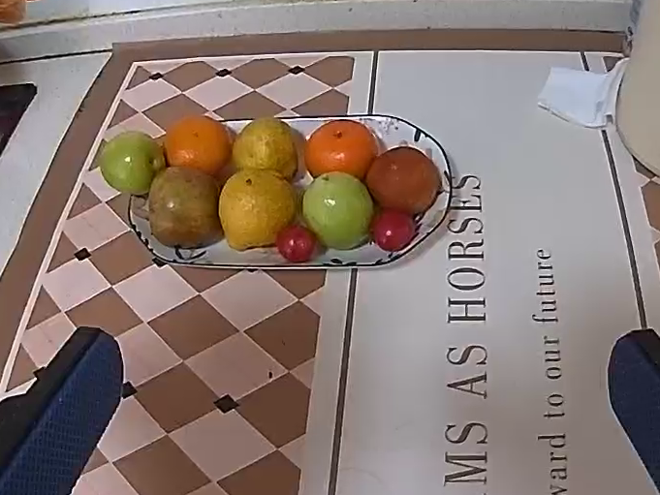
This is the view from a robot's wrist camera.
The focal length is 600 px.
In the image, which direction should the dull yellow round fruit at pixel (257, 206) be nudged to increase its distance from the brownish fruit at pixel (402, 180), left or right? -> left
Along the camera's left-right direction, which way would the dull yellow round fruit at pixel (257, 206) have to move to get closer to the brownish fruit at pixel (402, 180): left or right? -> right
